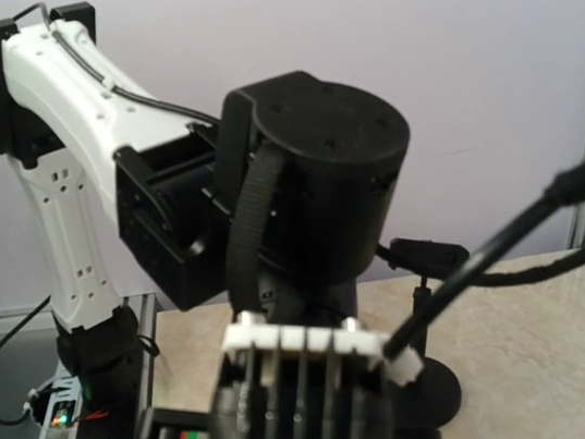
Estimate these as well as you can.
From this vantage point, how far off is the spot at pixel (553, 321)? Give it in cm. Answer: It's 72.7 centimetres away.
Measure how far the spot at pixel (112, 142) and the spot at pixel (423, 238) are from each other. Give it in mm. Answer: ~678 millimetres
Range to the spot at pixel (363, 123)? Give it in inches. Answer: Around 7.7 inches.
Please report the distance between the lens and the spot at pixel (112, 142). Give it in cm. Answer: 28.2 centimetres or so.
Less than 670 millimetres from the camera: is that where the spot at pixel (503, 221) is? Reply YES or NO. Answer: NO
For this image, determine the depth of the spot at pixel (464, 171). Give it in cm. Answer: It's roughly 84.2 centimetres from the lens.
